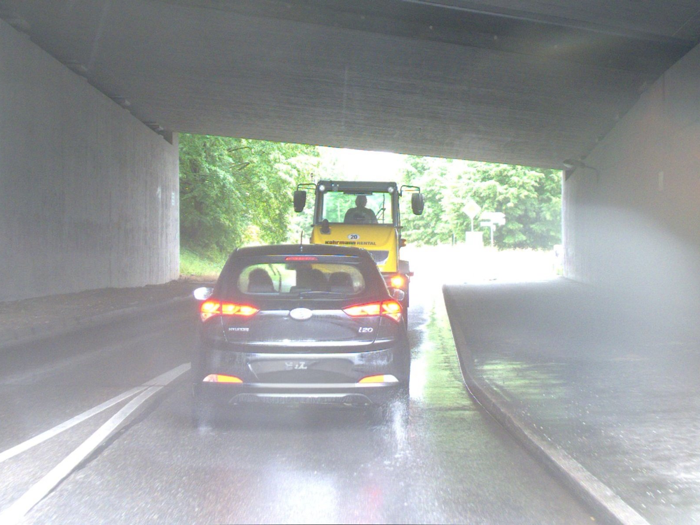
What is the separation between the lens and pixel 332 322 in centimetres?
1109

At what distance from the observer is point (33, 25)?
106 ft

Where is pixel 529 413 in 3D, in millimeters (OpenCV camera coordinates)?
(1331, 1111, 11144)

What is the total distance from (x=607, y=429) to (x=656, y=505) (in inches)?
121

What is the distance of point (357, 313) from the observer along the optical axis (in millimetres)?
11028

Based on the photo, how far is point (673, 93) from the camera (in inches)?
1381

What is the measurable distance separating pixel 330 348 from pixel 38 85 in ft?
73.2

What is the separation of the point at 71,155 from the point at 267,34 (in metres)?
5.45

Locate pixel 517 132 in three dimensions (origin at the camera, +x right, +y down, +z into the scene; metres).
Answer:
(5.49, -4.21, 49.03)

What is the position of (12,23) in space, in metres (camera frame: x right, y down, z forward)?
(-6.77, -4.76, 29.99)

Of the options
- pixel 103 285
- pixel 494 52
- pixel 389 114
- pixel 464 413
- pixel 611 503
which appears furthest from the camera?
pixel 389 114

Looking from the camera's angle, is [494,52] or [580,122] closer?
[494,52]

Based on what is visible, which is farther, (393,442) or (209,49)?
(209,49)

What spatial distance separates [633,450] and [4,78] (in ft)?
71.5

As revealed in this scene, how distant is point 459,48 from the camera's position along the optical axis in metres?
34.7

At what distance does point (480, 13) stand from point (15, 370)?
58.6ft

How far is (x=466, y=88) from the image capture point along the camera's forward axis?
40.2 meters

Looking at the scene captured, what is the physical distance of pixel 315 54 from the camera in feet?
118

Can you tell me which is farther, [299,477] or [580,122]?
[580,122]

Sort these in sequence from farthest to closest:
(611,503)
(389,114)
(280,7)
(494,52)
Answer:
(389,114) > (494,52) > (280,7) > (611,503)

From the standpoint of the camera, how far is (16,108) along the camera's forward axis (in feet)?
99.3

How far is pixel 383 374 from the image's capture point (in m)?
11.1

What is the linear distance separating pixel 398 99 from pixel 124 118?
7812mm
